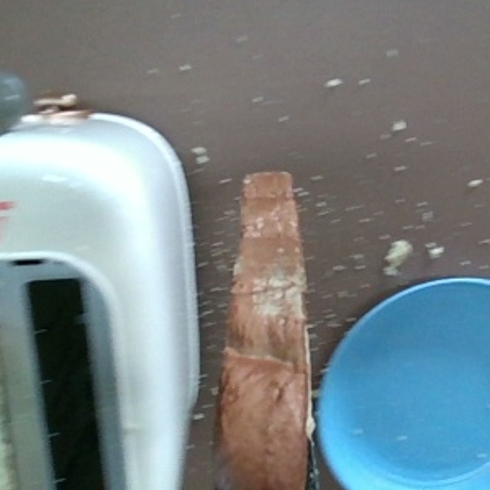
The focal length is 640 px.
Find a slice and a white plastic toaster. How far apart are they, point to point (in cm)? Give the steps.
Slice: at (264, 423), depth ≈ 11.9 cm
White plastic toaster: at (56, 210), depth ≈ 26.1 cm
Difference across the image ≈ 10.6 cm
Depth difference = 26.1 - 11.9 = 14.2 cm
Distance = sqrt(difference across the image^2 + depth difference^2) = sqrt(10.6^2 + 14.2^2) = 17.7 cm
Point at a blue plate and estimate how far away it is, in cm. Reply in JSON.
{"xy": [449, 390], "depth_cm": 48.3}
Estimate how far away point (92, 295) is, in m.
0.273
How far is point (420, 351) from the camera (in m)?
0.470
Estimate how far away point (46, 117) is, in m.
0.337
